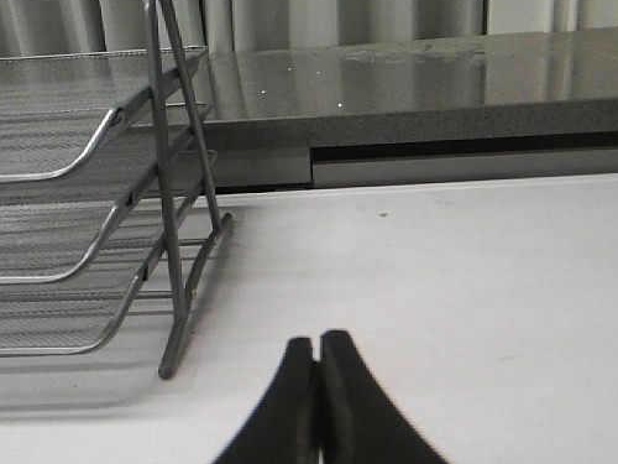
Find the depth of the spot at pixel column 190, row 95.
53.7 cm
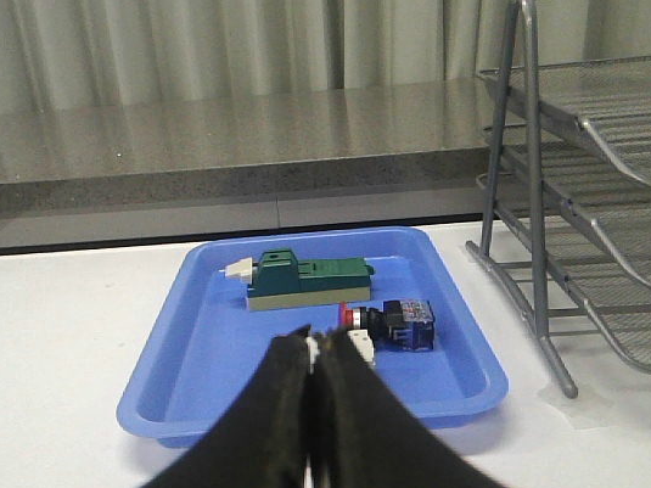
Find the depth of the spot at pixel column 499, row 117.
53.4 cm
